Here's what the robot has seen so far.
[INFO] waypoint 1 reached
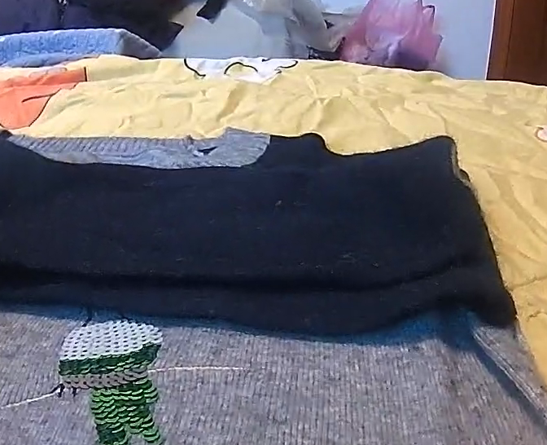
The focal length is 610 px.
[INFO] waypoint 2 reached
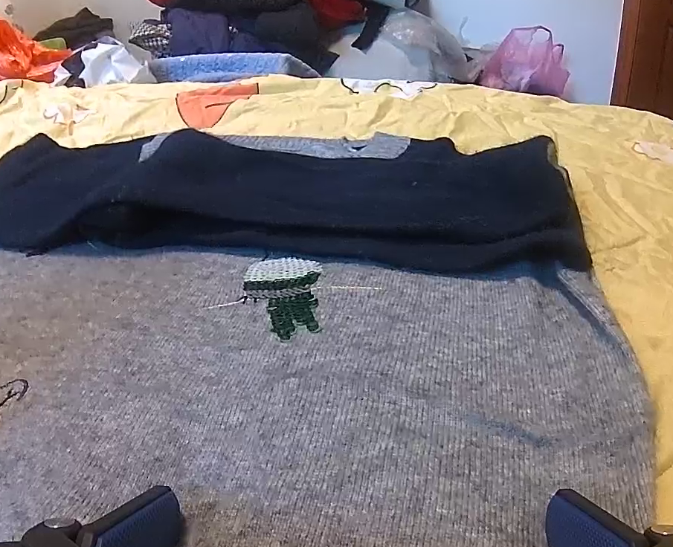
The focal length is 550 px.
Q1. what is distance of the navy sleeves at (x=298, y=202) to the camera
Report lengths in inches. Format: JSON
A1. {"result_in": 11.1}

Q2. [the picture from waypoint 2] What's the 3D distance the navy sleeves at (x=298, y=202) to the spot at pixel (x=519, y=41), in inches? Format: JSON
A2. {"result_in": 71.4}

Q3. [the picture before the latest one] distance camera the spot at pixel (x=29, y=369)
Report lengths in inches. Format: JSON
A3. {"result_in": 7.1}

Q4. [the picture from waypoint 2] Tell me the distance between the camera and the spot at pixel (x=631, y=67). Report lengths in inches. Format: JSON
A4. {"result_in": 74.8}

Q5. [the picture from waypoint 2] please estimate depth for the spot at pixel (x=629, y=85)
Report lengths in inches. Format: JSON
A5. {"result_in": 76.4}

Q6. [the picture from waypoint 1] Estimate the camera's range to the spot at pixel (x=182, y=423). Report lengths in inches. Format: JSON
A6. {"result_in": 6.4}

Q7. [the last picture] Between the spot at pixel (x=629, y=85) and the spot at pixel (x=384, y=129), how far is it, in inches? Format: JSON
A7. {"result_in": 77.9}

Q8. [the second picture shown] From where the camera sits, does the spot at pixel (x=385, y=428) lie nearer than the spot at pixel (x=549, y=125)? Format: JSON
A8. {"result": true}

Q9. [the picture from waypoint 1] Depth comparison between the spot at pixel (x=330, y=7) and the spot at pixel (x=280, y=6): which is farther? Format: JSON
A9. {"result": "spot at pixel (x=330, y=7)"}

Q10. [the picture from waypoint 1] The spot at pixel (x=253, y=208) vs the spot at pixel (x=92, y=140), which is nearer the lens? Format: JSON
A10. {"result": "spot at pixel (x=253, y=208)"}

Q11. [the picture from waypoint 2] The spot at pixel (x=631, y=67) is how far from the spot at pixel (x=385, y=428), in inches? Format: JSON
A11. {"result_in": 89.7}

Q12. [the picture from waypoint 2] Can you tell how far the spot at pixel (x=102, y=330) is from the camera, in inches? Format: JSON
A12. {"result_in": 8.4}

